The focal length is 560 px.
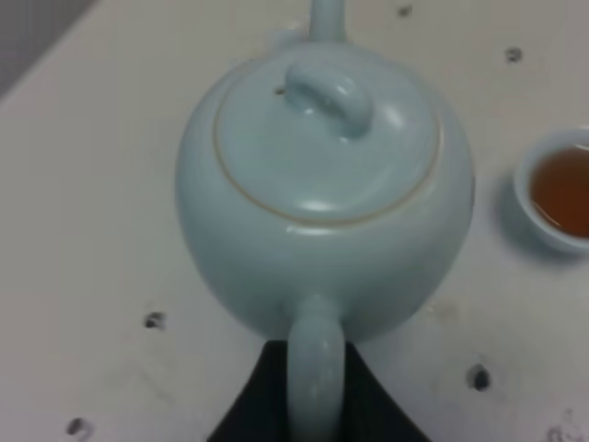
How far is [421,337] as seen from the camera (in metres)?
0.261

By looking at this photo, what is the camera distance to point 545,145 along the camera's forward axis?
254mm

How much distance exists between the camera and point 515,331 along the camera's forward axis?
0.826ft

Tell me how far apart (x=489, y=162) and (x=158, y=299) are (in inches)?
7.06

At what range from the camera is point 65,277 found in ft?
0.978

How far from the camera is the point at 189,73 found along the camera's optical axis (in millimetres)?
352

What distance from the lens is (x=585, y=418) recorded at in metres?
0.232

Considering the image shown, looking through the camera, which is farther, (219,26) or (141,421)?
(219,26)

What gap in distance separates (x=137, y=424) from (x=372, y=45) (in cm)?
23.9

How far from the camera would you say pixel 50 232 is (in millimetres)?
313

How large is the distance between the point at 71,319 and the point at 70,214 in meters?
0.063

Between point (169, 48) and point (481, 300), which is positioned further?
point (169, 48)

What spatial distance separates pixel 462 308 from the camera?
0.261m

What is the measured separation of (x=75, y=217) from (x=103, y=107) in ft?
0.260

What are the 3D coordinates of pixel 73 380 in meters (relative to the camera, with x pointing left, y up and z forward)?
(0.107, -0.078, 0.273)

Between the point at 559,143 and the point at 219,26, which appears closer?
the point at 559,143

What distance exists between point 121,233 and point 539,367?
0.218 m

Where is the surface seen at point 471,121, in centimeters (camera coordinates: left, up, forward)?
(-9.2, 5.1, 29.2)

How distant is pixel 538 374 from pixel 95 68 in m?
0.314

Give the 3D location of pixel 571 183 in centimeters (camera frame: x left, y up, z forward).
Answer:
(-12.1, 1.6, 24.8)

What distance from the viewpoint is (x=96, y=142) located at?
0.341m
